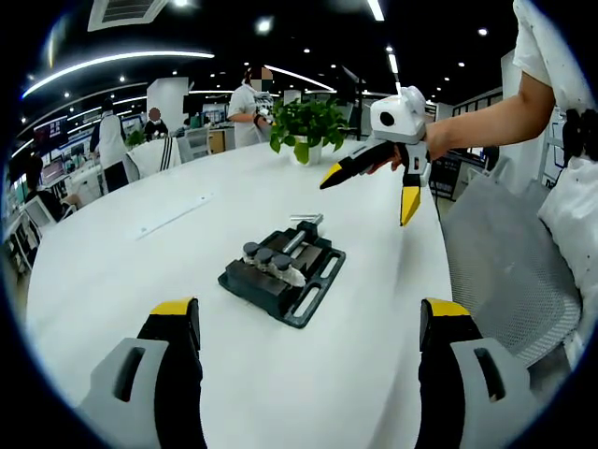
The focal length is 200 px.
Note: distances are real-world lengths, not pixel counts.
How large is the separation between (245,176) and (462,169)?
10.398 ft

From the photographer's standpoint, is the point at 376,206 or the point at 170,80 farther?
the point at 170,80

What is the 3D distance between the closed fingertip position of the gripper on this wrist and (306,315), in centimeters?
10.8

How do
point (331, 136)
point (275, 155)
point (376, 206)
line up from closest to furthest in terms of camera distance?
1. point (376, 206)
2. point (331, 136)
3. point (275, 155)

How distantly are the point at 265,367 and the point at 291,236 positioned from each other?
20.5 centimetres

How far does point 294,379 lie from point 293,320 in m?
0.071

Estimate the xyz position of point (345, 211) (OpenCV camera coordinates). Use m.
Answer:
(0.090, -0.013, 0.456)

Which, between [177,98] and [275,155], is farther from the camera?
[177,98]

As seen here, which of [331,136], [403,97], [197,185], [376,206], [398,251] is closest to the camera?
[403,97]

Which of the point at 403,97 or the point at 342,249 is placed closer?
the point at 403,97

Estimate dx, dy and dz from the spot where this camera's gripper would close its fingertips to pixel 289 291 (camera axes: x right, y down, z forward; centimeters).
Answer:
(-2.3, 2.3, 9.1)

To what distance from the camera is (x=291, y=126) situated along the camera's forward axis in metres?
0.745

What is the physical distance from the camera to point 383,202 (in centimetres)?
51.3

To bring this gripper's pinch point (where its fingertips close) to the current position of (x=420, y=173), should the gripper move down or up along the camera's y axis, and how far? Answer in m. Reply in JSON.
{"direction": "up", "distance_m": 0.117}

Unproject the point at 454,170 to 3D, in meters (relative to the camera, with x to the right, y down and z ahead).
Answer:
(2.342, -0.741, 2.426)

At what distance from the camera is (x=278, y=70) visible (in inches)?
185.05

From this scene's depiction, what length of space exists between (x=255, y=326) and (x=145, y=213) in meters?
0.478

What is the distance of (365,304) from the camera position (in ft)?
0.749

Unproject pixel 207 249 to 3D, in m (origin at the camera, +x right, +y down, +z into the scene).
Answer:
(-0.176, 0.056, 0.316)

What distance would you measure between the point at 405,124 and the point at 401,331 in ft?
0.868

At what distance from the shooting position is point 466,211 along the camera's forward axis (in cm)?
33.2

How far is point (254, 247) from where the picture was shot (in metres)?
0.225

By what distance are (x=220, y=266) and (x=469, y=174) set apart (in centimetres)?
273.3

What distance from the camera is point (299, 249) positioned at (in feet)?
0.965

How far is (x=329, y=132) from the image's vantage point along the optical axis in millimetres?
758

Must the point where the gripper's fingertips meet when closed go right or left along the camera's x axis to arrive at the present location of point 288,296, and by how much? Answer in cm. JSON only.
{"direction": "left", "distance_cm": 2.4}

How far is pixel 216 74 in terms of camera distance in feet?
14.402
